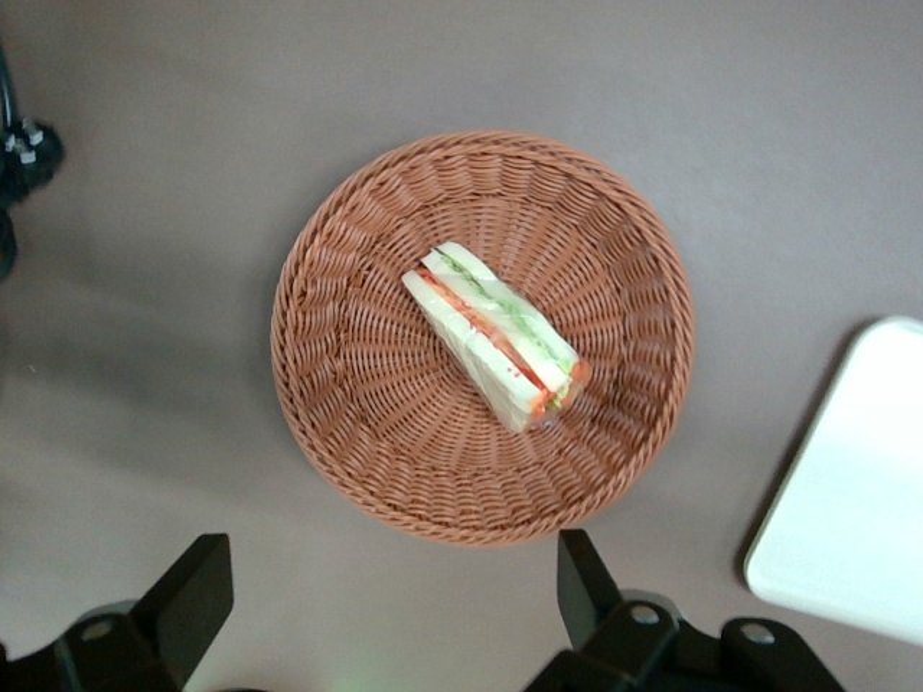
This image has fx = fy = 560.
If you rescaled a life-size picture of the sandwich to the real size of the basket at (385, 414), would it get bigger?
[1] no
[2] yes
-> [2] yes
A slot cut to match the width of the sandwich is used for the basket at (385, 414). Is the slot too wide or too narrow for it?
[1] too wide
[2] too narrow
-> [2] too narrow
